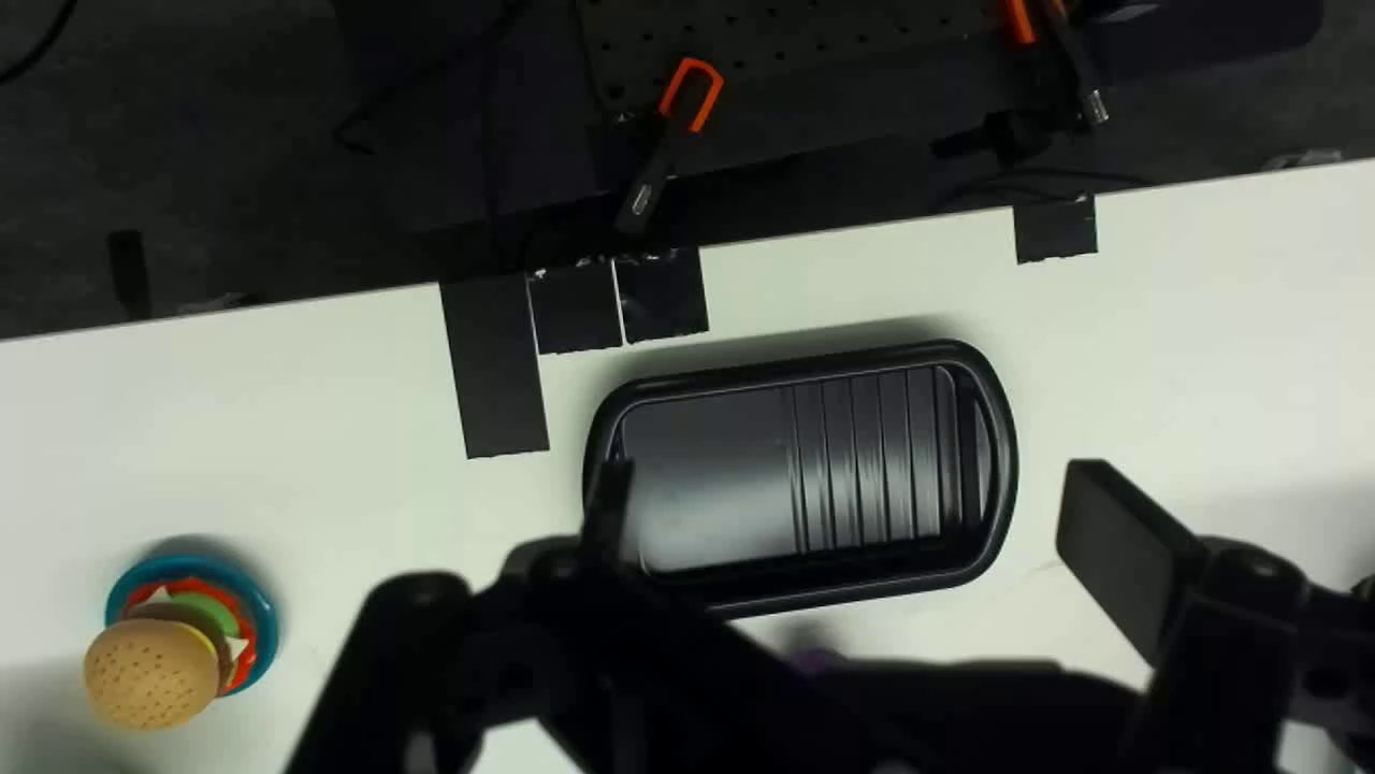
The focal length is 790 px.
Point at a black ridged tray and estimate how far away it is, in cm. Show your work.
Pixel: (859, 462)
Endpoints: (785, 360), (817, 605)
Apparent span = √((817 − 785)² + (605 − 360)²) = 247 px
Real span ≈ 15.4 cm
Depth = focal length × real span / apparent span = 790 × 15.4 / 247 = 49.3 cm
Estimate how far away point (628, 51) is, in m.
0.466
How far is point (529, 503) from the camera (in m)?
0.495
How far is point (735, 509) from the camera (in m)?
0.495
